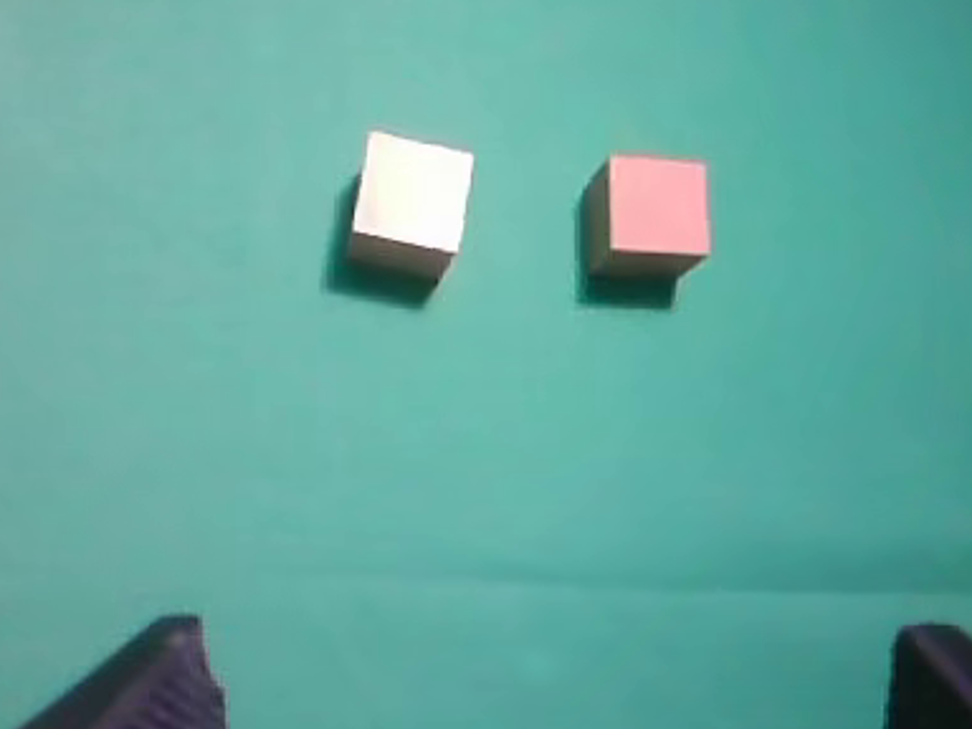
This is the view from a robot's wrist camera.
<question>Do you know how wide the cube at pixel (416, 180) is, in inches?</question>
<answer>approx. 1.2 inches</answer>
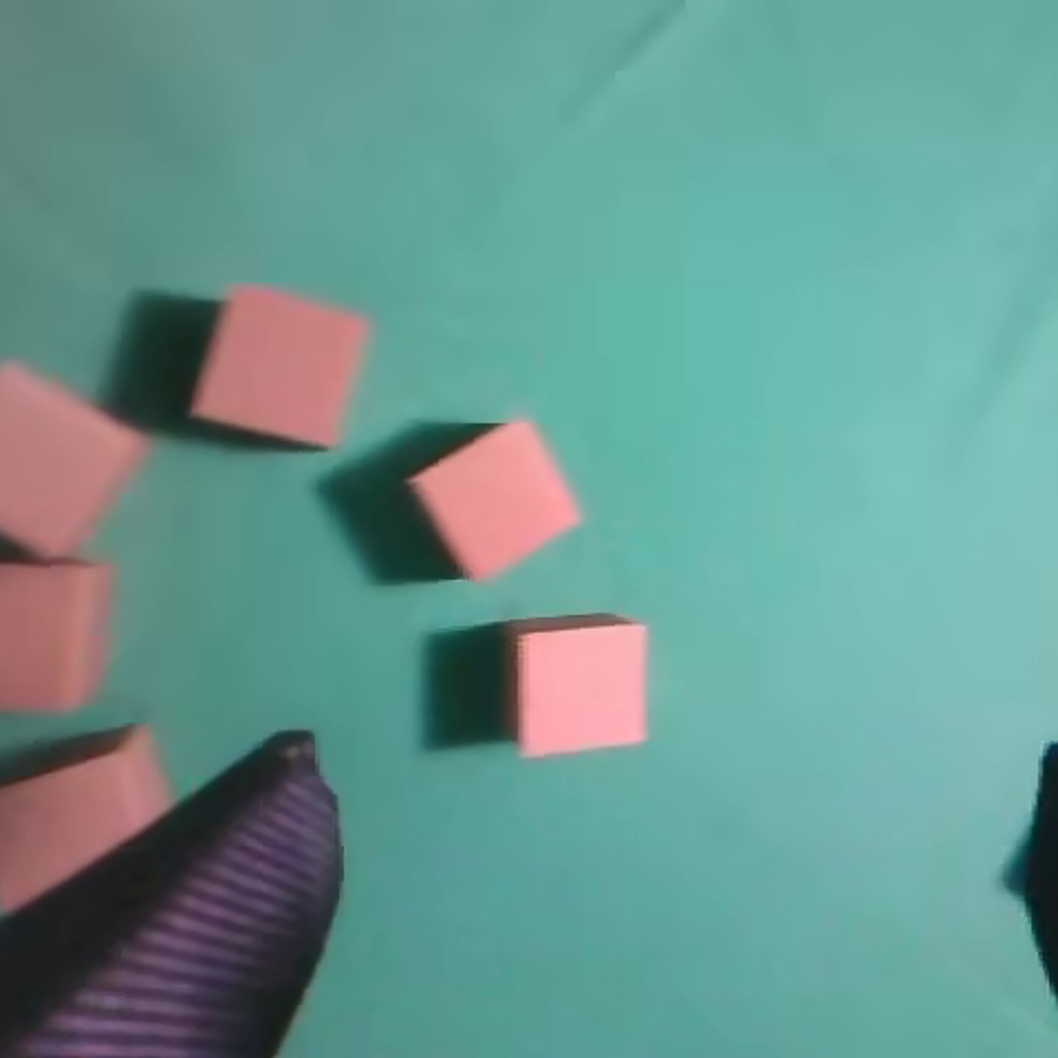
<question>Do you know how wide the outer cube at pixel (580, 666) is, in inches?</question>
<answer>approx. 1.3 inches</answer>
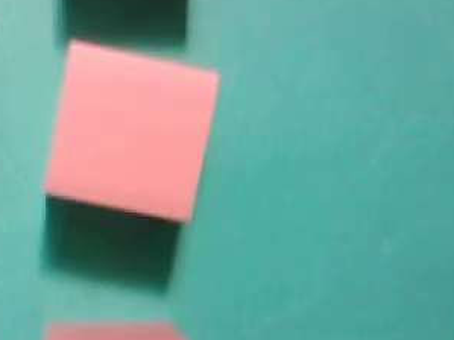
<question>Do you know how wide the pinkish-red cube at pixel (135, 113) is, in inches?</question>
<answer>approx. 1.1 inches</answer>
